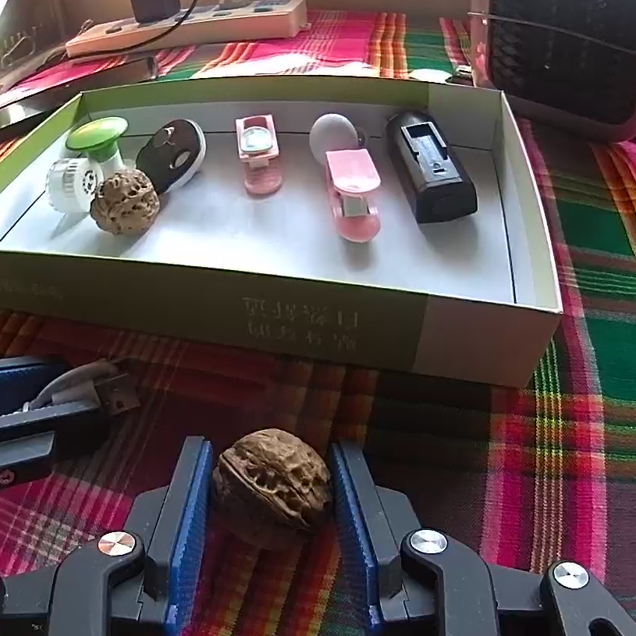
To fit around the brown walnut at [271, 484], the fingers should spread 27 mm.
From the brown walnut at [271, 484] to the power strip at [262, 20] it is 413 mm.
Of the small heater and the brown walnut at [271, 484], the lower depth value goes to the brown walnut.
